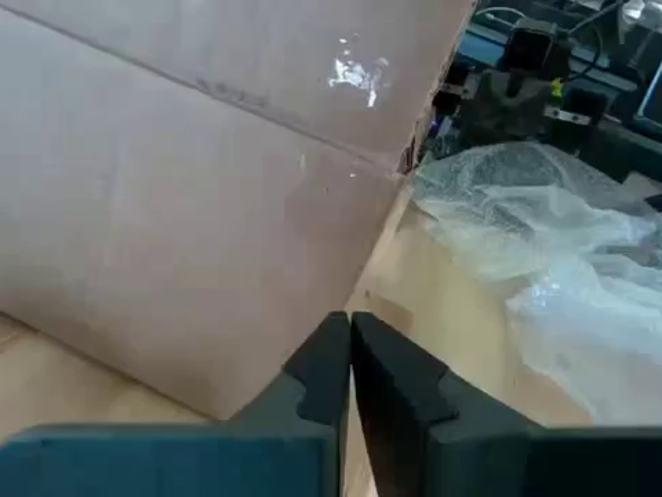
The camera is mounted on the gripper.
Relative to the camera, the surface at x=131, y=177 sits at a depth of 17.0 cm.
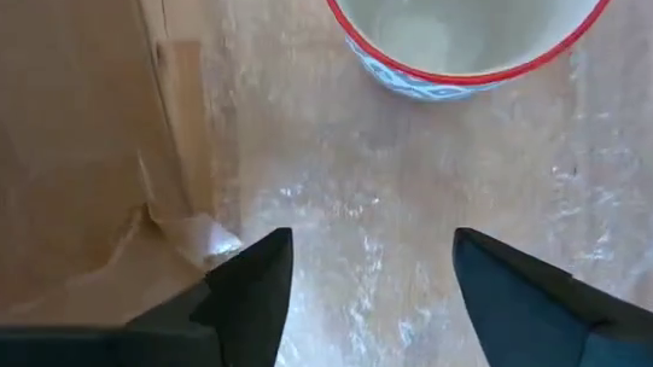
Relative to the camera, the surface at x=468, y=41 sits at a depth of 20.8 cm.
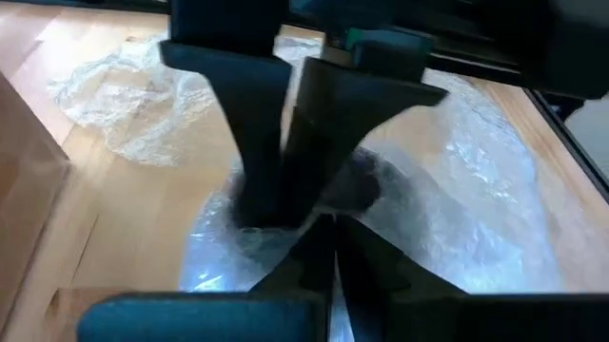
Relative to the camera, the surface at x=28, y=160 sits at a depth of 18.4 cm.
